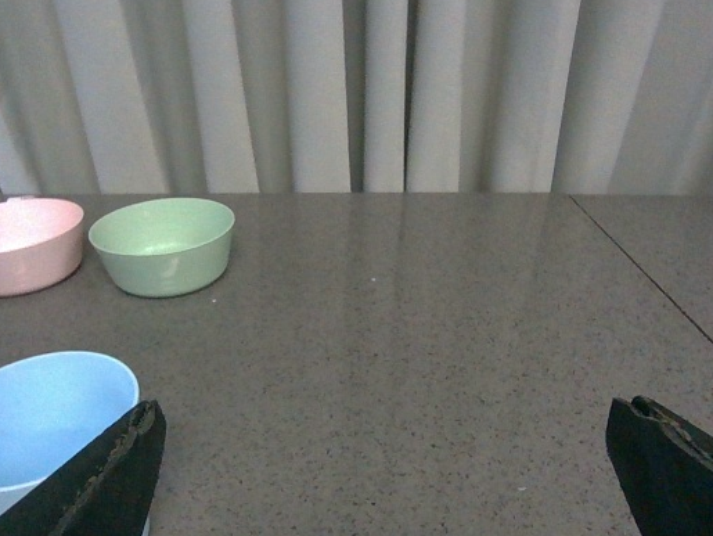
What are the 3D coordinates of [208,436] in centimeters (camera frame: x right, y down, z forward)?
(-8.3, 9.5, 30.3)

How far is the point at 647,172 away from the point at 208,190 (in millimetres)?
535

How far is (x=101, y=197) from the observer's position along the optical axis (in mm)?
649

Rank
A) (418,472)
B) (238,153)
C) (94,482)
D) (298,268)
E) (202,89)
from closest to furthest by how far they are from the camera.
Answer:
(94,482) < (418,472) < (298,268) < (202,89) < (238,153)

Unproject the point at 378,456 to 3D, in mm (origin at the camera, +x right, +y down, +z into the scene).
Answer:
(12, 101, 293)

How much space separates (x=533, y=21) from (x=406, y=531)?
1.724 feet

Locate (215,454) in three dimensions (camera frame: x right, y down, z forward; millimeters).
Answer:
(-77, 102, 291)

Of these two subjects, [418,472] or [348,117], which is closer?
[418,472]

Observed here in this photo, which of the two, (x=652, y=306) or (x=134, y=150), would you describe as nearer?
(x=652, y=306)

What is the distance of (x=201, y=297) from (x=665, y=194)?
0.533m

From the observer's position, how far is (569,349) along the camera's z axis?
384mm

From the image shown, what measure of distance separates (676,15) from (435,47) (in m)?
0.250

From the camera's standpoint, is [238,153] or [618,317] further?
[238,153]

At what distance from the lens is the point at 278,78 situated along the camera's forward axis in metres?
0.632

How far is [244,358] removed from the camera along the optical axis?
0.368 m

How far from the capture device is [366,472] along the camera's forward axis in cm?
28.3

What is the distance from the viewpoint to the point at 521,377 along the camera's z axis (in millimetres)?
355

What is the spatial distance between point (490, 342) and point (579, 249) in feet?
0.621

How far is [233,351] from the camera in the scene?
0.374 m

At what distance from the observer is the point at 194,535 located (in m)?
0.248

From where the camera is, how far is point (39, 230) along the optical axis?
49.6 centimetres

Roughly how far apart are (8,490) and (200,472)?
0.121m

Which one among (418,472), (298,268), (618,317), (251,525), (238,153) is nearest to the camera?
(251,525)
